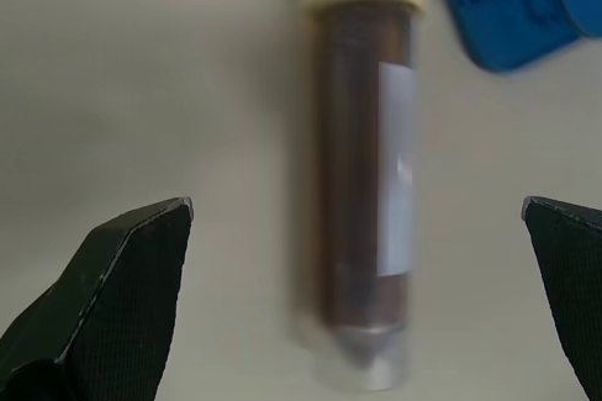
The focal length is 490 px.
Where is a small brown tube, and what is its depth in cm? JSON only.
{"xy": [364, 4], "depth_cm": 13.8}
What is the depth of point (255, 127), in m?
0.151
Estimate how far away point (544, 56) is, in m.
0.174
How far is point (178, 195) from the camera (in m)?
0.142
